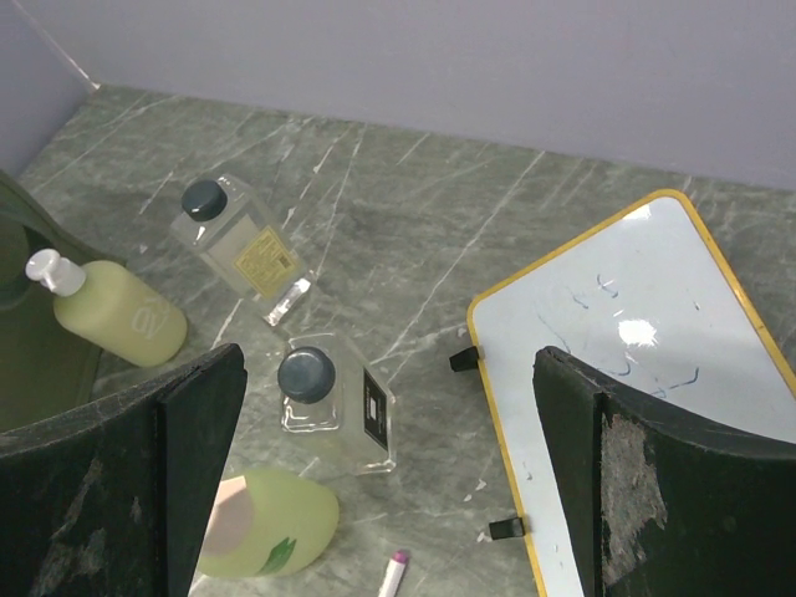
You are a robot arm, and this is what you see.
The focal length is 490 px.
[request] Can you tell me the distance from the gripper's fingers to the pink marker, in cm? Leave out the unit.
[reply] 32.5
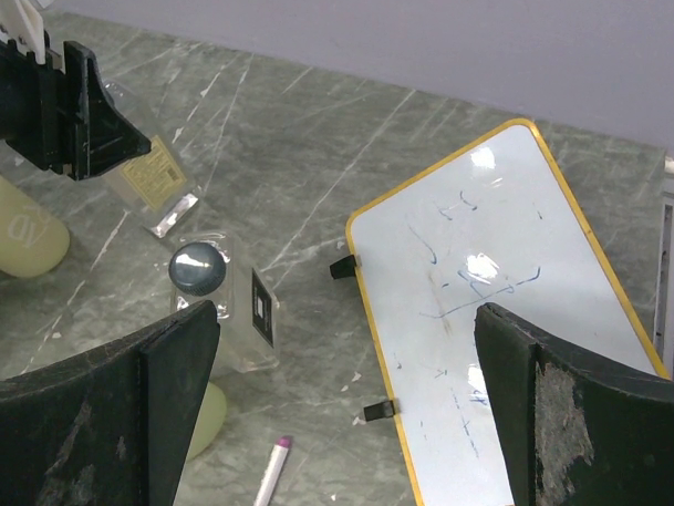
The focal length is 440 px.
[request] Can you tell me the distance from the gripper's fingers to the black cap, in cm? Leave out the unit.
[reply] 17.3
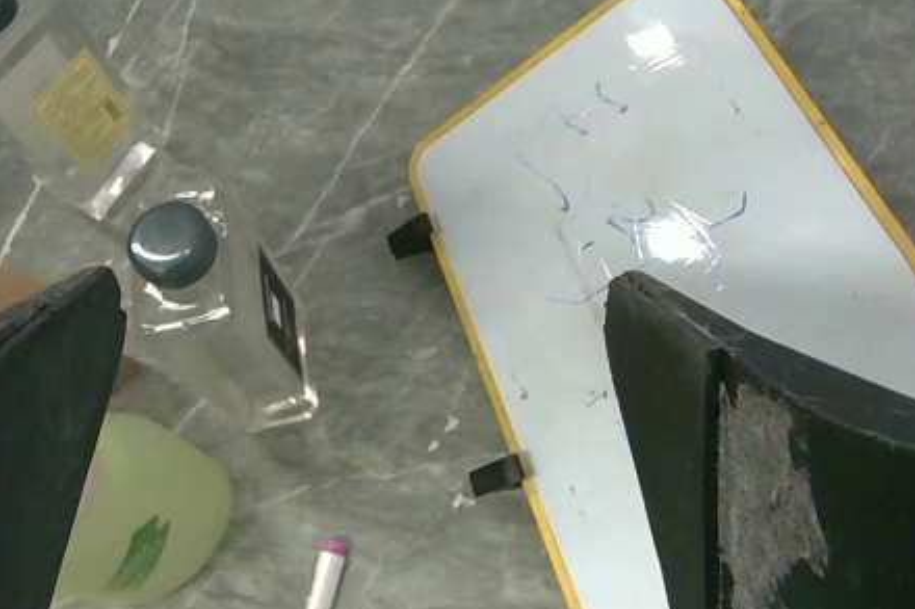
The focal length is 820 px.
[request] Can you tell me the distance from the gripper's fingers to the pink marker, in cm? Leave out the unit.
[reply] 32.9
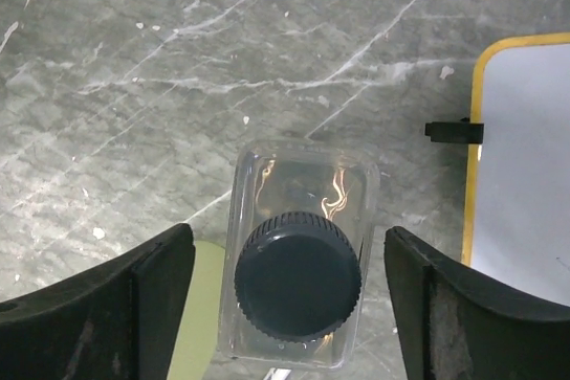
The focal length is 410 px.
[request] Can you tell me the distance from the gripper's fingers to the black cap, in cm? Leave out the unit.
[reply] 4.0
